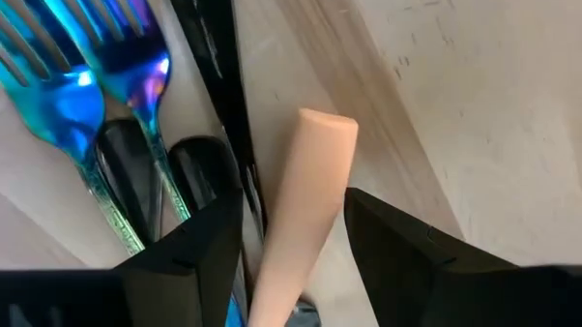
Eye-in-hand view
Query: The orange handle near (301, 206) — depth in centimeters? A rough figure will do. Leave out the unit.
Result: 10
